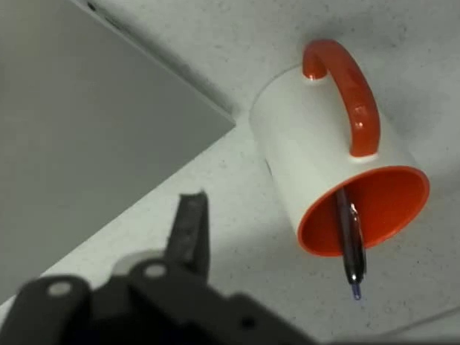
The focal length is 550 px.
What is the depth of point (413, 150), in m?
0.464
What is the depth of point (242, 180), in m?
0.427
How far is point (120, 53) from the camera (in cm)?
28.8
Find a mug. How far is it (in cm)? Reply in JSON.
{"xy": [333, 148], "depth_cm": 30.4}
